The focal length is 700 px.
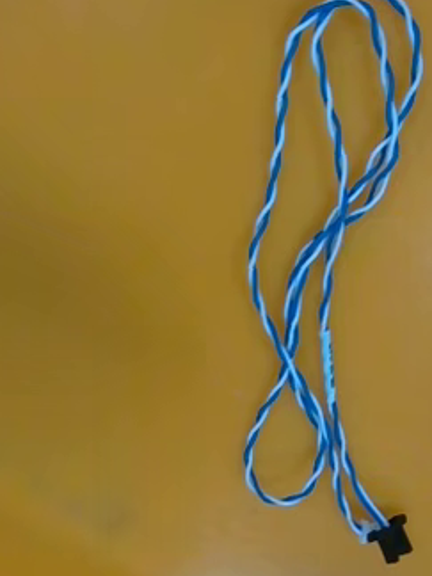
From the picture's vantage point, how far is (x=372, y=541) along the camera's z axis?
0.622 ft

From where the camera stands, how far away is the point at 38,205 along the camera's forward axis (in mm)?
177

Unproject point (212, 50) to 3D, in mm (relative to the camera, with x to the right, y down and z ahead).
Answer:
(-1, -54, 165)

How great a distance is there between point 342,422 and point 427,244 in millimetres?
53

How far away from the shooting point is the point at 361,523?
0.20 metres

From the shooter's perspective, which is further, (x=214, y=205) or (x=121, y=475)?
(x=121, y=475)

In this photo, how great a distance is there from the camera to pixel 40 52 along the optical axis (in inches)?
6.58

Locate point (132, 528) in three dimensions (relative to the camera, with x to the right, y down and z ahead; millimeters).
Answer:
(-24, 69, 200)

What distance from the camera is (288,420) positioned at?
7.42 inches

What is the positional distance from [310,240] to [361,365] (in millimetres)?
36

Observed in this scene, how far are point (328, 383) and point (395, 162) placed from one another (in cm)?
5.9

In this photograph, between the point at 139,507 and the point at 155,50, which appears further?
the point at 139,507

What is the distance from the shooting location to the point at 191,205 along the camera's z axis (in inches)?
6.87

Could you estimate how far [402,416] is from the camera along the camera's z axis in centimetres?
18.7

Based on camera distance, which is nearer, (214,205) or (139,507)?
(214,205)

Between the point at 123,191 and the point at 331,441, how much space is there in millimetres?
86

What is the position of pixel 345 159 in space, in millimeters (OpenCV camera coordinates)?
(31, -30, 166)

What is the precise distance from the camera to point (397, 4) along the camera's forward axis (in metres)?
0.16

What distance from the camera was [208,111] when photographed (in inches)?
6.63

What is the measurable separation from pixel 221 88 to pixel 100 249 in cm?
4.9

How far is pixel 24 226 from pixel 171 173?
0.04 m
